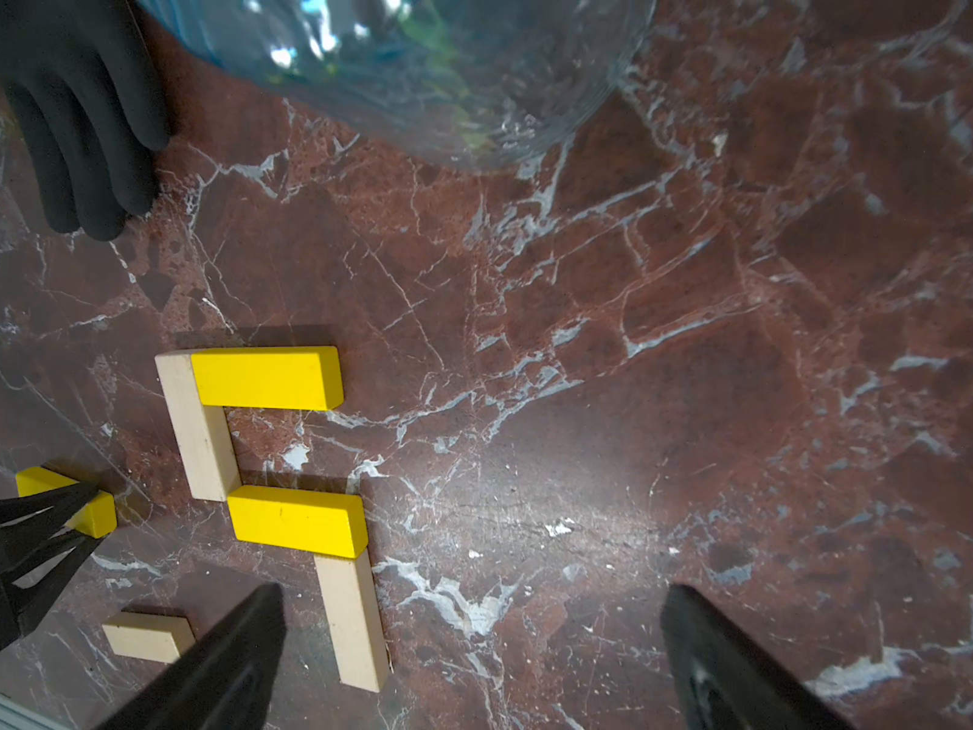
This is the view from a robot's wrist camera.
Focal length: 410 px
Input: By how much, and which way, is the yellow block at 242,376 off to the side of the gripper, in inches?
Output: 5.1 in left
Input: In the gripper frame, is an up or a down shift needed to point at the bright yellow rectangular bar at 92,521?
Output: down
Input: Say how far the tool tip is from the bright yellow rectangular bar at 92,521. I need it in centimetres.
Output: 37.1 cm
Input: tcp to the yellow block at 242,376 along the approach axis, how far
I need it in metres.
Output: 0.137 m
